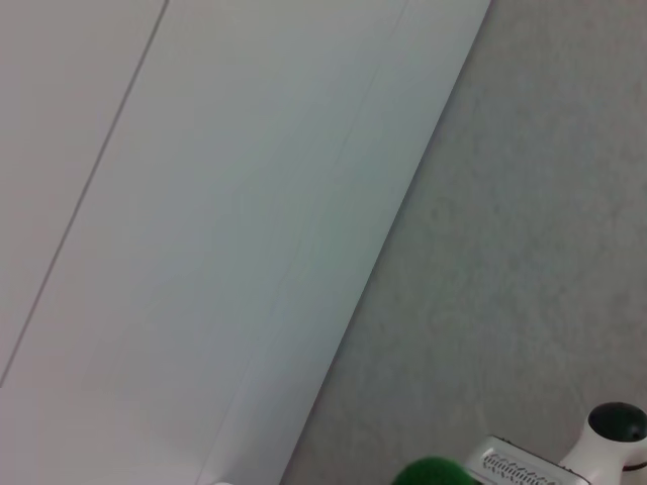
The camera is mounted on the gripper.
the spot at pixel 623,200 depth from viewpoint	981 mm
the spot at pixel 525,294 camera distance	1014 mm
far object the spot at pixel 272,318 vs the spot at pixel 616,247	The spot at pixel 616,247
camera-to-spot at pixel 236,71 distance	489 mm
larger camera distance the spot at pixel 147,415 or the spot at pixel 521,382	The spot at pixel 521,382
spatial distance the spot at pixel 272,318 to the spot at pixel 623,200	603 mm
